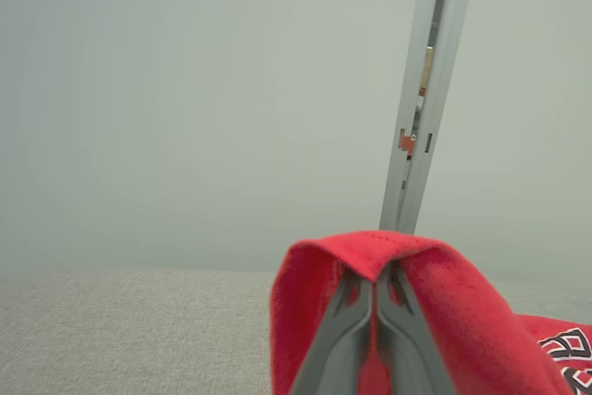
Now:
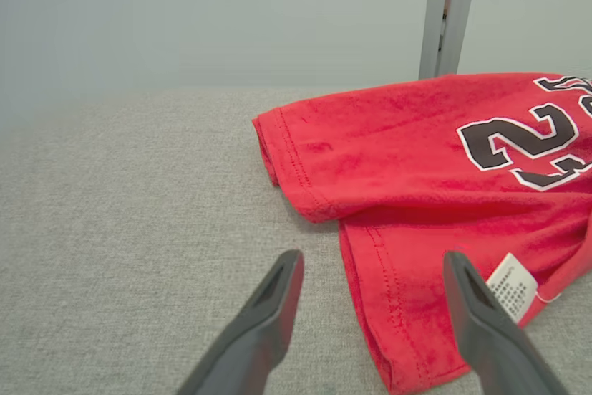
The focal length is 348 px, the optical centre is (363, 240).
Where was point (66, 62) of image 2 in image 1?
[3, 205]
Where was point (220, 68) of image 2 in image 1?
[175, 223]
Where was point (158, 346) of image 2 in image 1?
out of view
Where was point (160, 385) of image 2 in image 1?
out of view
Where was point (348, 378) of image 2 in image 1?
out of view
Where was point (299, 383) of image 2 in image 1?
out of view
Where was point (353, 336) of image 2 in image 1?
out of view
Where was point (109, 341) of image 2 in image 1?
out of view
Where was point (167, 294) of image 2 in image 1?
out of view
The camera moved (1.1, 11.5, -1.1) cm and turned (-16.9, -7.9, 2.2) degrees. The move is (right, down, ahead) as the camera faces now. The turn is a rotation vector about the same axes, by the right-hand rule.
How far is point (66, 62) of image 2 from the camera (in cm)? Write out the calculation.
Same point in image 1: (3, 205)
Lens distortion: too large to triangulate
Depth by eye ≈ 59.0 cm
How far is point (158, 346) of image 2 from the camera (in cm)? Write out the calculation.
Same point in image 1: out of view, so can't triangulate
Depth by eye ≈ 15.5 cm
